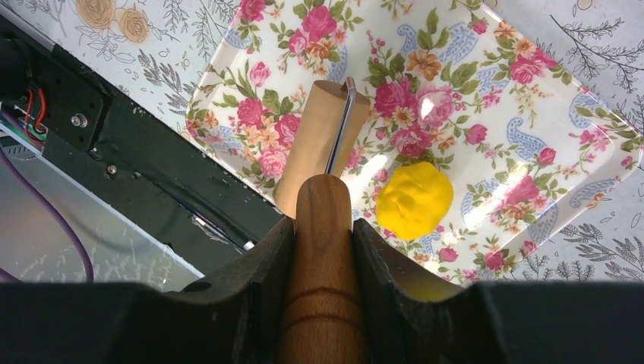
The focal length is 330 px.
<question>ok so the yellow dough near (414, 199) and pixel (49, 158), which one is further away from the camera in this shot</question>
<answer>Pixel (49, 158)</answer>
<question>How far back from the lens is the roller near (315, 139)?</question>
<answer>20.7 cm</answer>
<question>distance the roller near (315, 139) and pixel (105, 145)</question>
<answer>25.2 cm</answer>
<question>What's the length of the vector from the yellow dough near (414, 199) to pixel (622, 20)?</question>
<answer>17.7 cm</answer>
